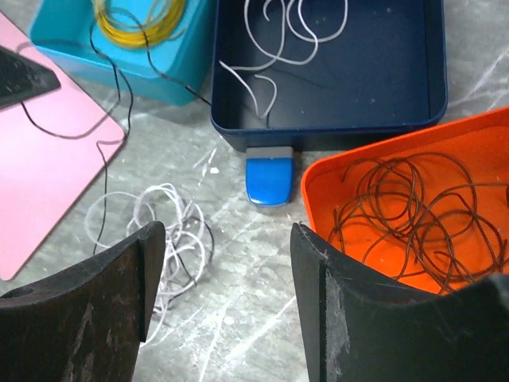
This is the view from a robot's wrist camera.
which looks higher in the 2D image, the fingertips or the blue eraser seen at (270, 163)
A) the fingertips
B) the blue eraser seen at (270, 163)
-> B)
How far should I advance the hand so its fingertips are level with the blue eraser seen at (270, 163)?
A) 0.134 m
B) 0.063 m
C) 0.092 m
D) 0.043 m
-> A)
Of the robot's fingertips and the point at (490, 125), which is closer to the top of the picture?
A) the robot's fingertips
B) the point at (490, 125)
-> B)
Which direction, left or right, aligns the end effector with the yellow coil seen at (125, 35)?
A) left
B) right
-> A)
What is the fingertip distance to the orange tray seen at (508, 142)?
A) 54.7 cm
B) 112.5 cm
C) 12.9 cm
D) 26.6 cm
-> D)
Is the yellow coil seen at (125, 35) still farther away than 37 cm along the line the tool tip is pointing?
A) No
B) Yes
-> A)
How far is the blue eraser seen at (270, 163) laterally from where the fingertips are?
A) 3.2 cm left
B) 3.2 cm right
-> B)
